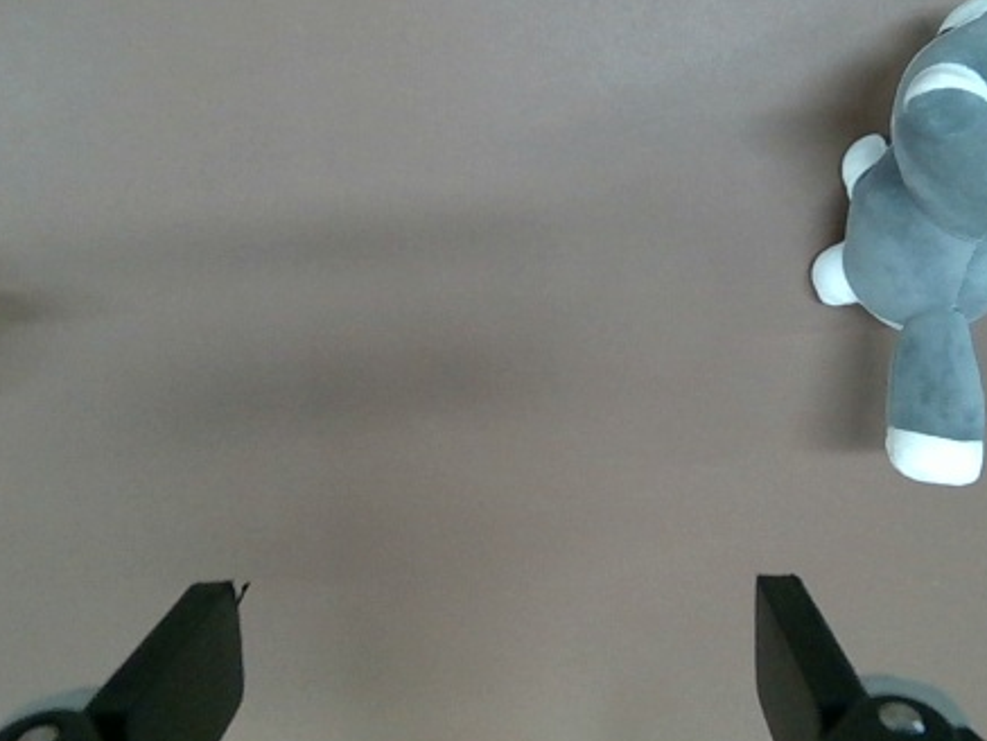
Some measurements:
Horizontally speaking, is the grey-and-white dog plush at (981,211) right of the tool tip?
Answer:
yes
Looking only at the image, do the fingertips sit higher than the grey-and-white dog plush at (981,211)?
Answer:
no
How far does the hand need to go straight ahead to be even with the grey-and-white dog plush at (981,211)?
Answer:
0.291 m
